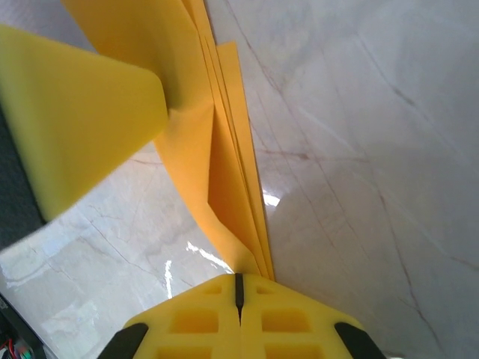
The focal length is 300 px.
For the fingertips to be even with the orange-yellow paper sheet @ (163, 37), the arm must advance 2 cm.
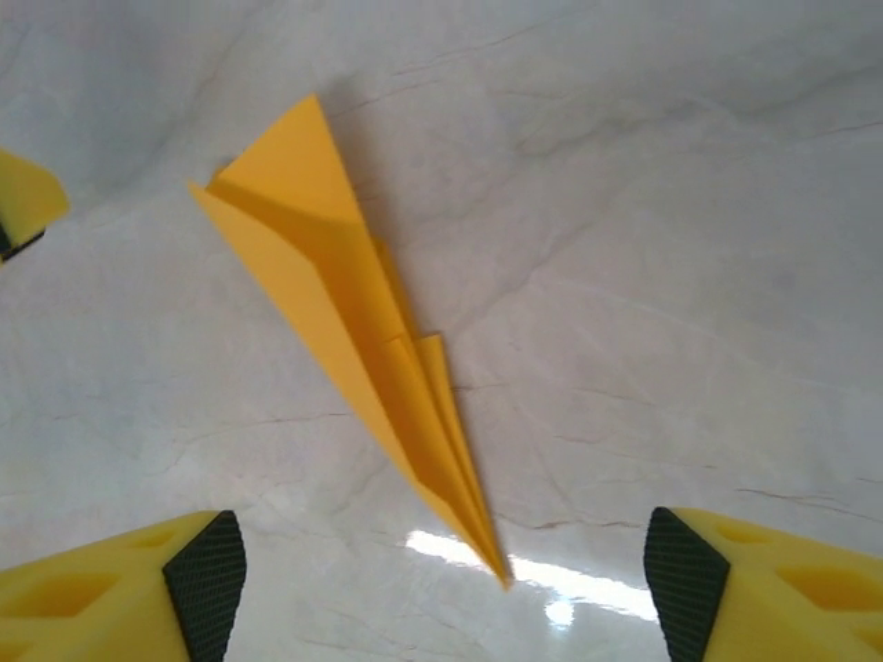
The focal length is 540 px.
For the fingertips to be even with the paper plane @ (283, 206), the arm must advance 15 cm.
